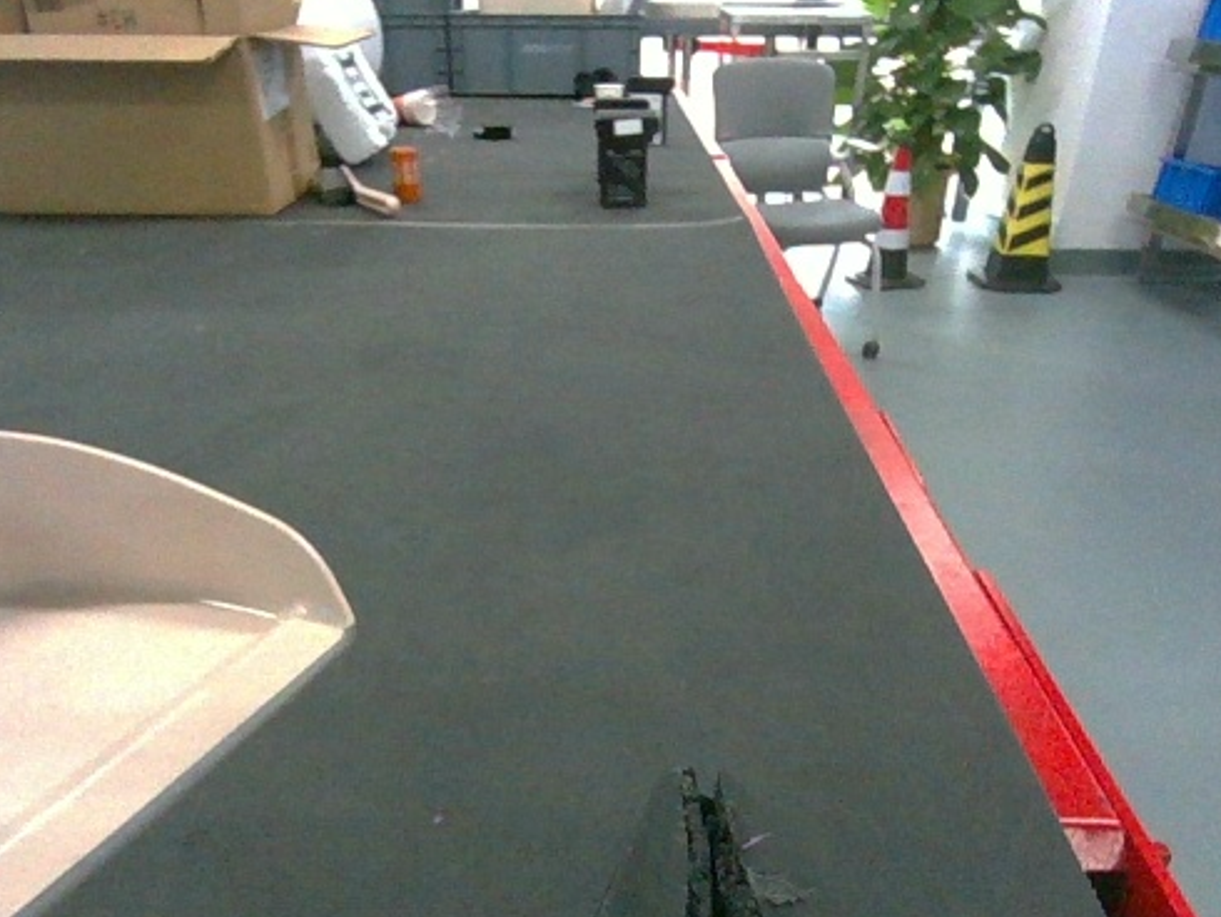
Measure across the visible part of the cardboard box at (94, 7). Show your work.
True size ≈ 26.1 cm
Edge pixels: (23, 7), (200, 7)
Size in the image = 200 - 23 = 177 px
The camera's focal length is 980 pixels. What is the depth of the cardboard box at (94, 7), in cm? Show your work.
Depth = focal length · true size / size in the image = 980 · 26.1 / 177 = 144.5 cm
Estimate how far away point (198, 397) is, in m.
0.900
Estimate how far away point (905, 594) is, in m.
0.618
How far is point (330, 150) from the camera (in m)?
1.939
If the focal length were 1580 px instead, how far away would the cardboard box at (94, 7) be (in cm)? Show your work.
Depth = focal length · true size / size in the image = 1580 · 26.1 / 177 = 233.0 cm
